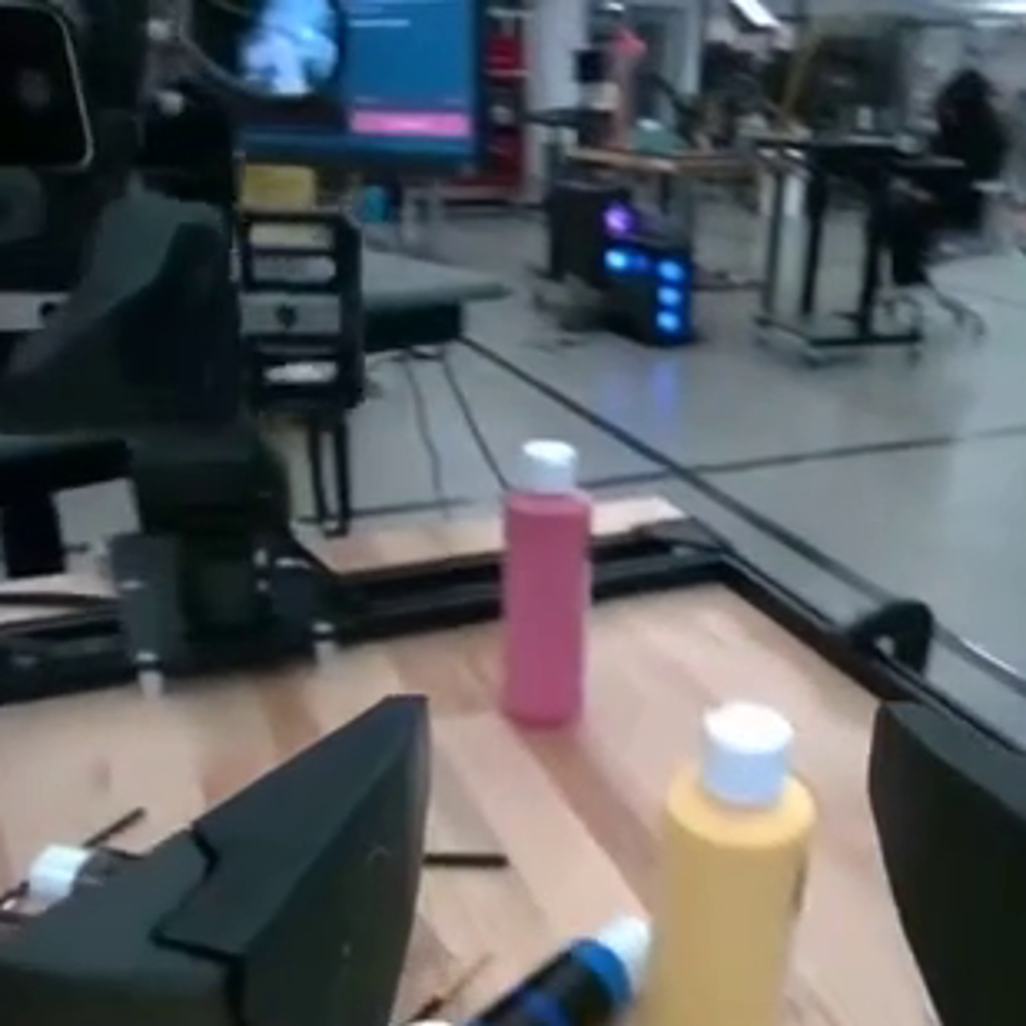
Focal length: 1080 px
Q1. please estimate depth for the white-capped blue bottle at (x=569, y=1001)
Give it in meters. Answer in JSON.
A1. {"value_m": 0.409}

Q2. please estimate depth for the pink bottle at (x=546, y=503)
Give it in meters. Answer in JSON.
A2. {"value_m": 0.585}

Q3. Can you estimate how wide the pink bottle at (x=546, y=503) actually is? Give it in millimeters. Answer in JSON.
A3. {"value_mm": 48}

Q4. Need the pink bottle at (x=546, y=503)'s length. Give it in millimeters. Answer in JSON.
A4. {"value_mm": 166}

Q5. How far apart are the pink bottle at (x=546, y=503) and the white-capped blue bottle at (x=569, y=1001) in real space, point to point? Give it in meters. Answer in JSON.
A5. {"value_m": 0.265}

